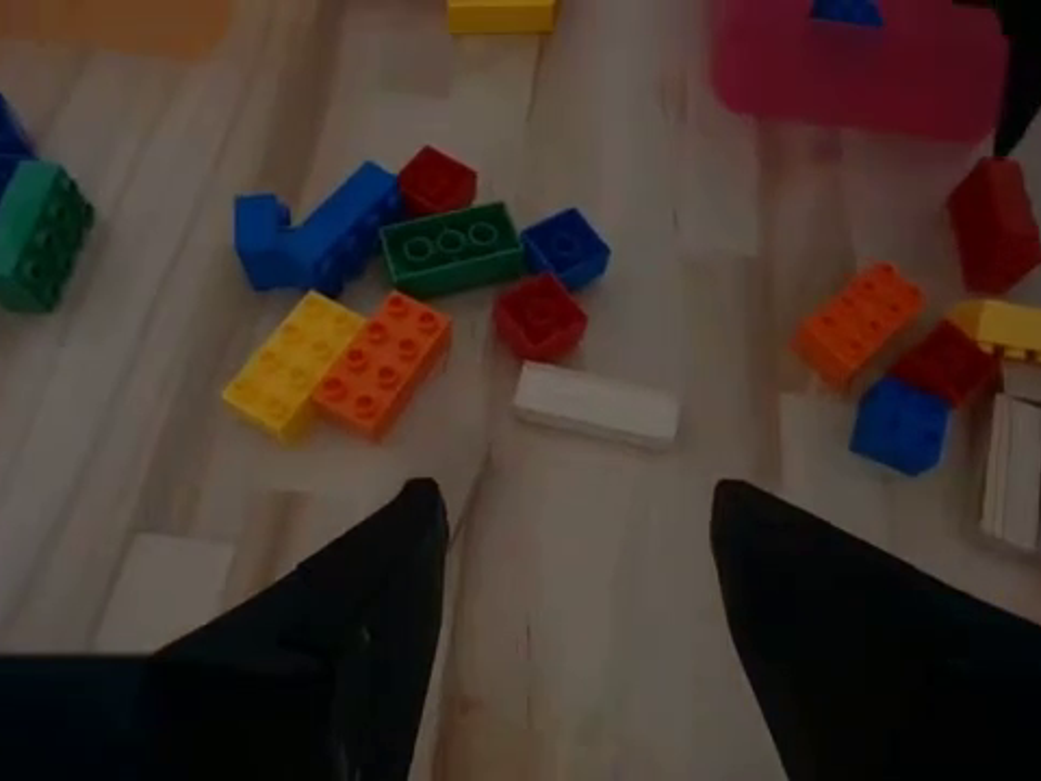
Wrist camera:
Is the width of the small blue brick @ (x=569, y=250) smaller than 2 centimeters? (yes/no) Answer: no
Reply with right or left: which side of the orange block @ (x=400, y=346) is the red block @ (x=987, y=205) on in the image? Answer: right
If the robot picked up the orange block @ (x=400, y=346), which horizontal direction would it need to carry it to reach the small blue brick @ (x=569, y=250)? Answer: right
